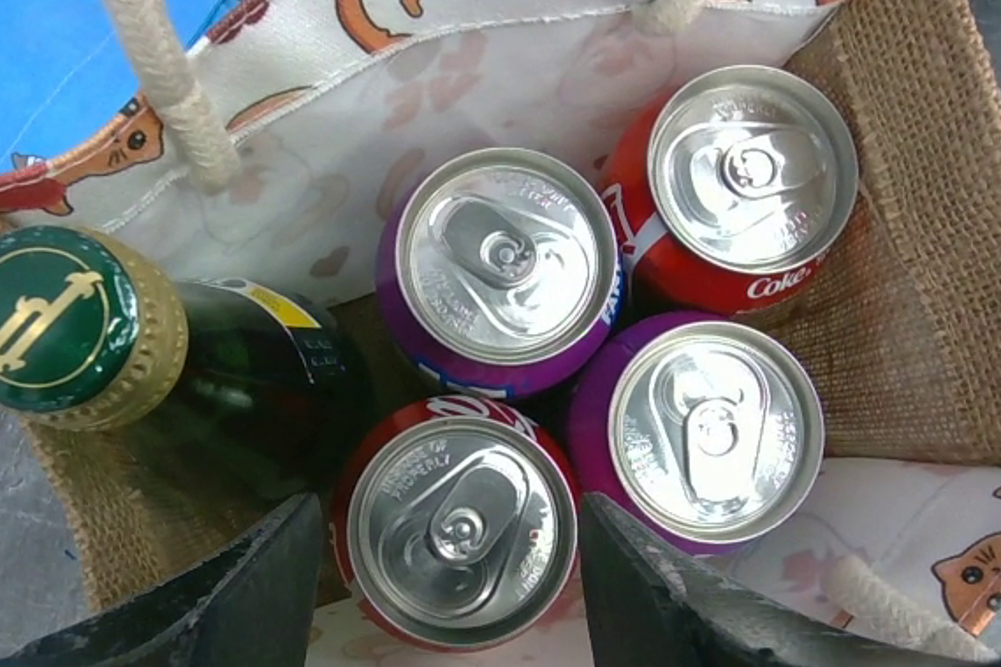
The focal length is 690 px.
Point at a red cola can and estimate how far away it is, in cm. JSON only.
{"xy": [730, 185], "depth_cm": 17.0}
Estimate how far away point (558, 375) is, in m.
0.177
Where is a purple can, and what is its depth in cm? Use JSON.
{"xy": [500, 284], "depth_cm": 16.8}
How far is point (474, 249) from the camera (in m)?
0.168
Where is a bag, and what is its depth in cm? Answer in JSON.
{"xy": [347, 99], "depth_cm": 16.7}
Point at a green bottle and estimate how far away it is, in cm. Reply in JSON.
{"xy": [233, 372], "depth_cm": 13.6}
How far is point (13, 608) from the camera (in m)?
0.264
